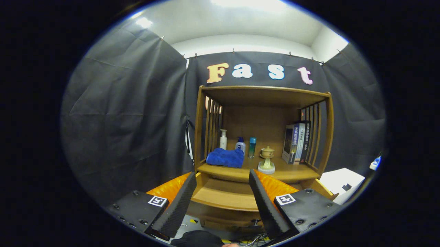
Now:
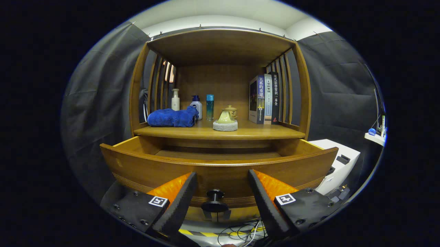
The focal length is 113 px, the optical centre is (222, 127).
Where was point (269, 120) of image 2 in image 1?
[298, 161]
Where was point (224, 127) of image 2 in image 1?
[266, 172]
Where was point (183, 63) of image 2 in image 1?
[229, 104]
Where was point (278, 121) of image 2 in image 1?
[305, 162]
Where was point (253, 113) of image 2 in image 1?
[286, 154]
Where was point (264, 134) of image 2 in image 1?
[292, 176]
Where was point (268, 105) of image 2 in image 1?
[299, 150]
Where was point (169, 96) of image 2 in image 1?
[218, 135]
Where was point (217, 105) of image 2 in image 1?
[258, 145]
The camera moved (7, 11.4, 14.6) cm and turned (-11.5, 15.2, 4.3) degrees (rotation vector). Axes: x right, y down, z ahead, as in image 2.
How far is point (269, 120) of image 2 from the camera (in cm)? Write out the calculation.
Match in image 1: (298, 161)
Lens distortion: too large to triangulate
Depth ≈ 47.4 cm
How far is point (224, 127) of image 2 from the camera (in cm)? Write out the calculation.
Match in image 1: (266, 172)
Lens distortion: too large to triangulate
Depth ≈ 33.0 cm
